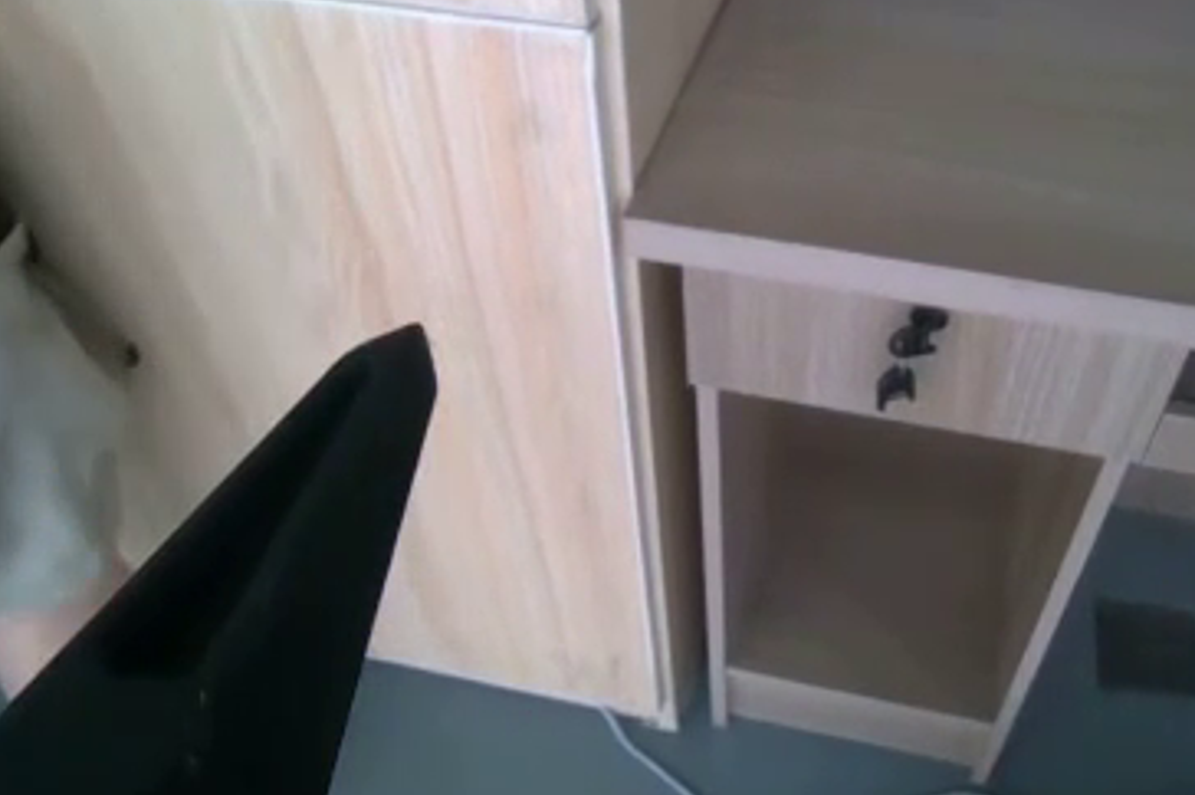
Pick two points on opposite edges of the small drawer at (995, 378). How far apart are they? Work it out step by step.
Actual size: about 28.3 cm
Opposite edges: (688, 330), (1162, 404)
Apparent size = sqrt((1162 - 688)^2 + (404 - 330)^2) = 480 px
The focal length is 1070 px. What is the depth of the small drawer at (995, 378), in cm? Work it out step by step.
Depth = focal length * actual size / apparent size = 1070 * 28.3 / 480 = 63.1 cm
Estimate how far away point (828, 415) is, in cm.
120.6
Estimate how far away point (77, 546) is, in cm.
68.7
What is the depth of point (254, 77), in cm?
55.9
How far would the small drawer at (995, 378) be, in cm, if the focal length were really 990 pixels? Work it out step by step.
Depth = focal length * actual size / apparent size = 990 * 28.3 / 480 = 58.4 cm
